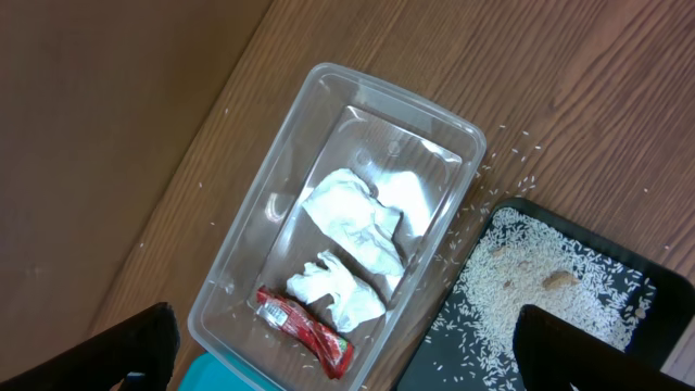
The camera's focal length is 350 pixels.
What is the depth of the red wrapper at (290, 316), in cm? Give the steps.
Physical size ≈ 13.7 cm
Opposite edges: (259, 288), (346, 366)
Size in the image = √((346 - 259)² + (366 - 288)²) = 117 px
Distance from the camera = focal length · physical size / size in the image = 350 · 13.7 / 117 = 41.0 cm
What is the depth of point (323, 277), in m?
0.411
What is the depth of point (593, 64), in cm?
37.2
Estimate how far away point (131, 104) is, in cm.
39.0
